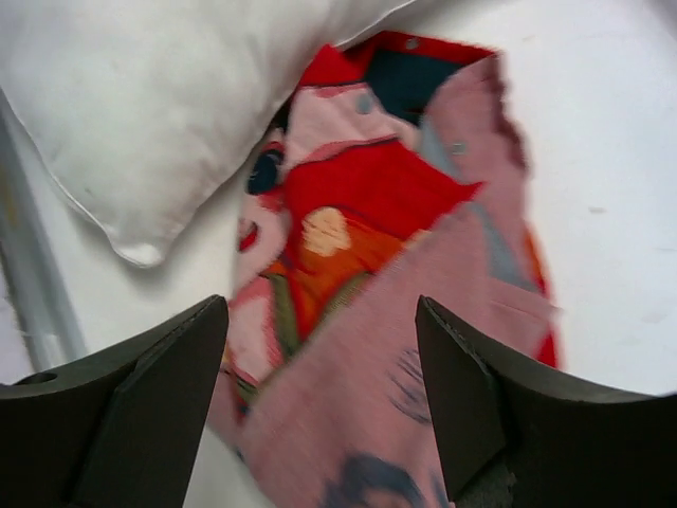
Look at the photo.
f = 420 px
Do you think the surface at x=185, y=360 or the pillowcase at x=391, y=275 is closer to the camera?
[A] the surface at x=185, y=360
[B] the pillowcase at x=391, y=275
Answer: A
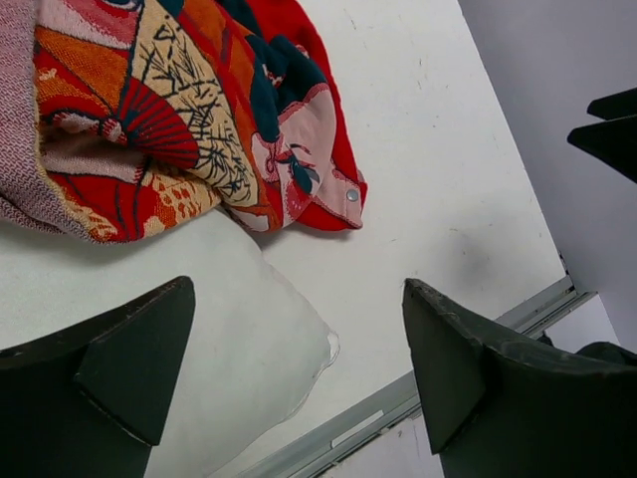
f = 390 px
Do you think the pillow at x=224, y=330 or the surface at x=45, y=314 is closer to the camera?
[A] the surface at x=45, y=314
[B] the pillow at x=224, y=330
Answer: A
